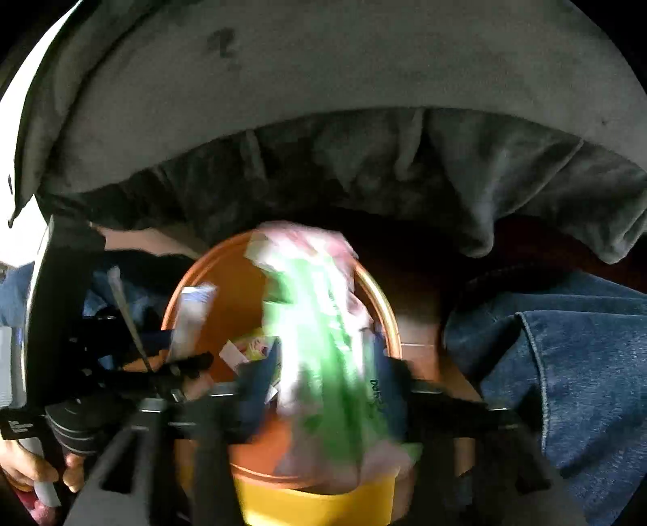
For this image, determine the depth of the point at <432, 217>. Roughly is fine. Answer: 0.19 meters
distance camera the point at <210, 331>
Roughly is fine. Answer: 0.27 meters
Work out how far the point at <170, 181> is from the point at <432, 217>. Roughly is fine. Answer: 0.23 meters
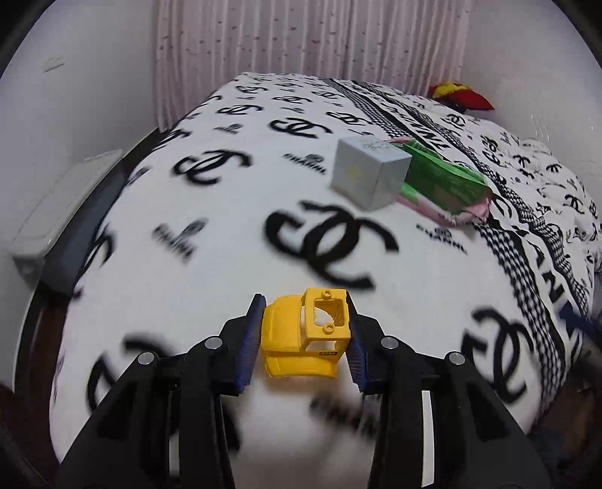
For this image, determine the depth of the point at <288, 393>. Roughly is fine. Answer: 0.12 meters
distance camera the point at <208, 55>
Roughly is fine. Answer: 1.40 meters
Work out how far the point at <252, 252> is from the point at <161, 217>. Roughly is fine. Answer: 0.11 meters
